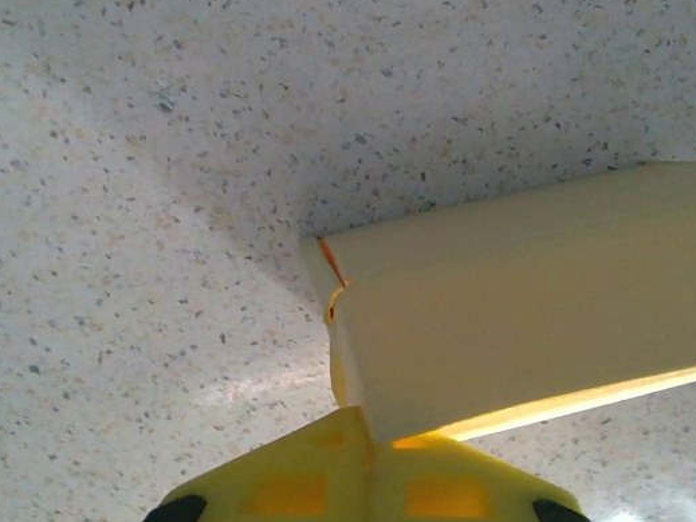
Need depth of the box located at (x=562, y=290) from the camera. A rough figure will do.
11 cm from the camera.
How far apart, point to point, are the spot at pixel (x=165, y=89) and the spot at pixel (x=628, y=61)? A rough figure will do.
~18 cm
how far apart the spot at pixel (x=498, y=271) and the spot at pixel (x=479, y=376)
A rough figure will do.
About 3 cm.
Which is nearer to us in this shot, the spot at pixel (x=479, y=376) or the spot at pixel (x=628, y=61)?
Should be the spot at pixel (x=479, y=376).
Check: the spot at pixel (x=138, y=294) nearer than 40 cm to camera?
yes
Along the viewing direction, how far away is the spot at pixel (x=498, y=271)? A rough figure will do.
Roughly 11 cm.
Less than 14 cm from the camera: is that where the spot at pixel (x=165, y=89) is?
no
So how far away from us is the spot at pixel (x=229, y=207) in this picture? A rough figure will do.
It's 20 cm away.
